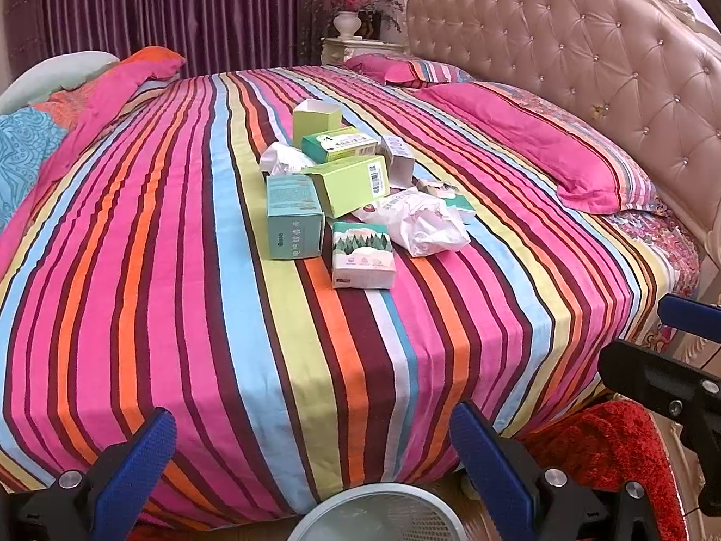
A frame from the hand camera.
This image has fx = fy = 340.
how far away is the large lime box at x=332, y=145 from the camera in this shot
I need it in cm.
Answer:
36
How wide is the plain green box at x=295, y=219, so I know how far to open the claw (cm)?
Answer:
5
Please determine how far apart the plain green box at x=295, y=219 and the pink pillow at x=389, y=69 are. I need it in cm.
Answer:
108
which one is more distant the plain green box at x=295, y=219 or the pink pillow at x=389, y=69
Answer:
pink pillow
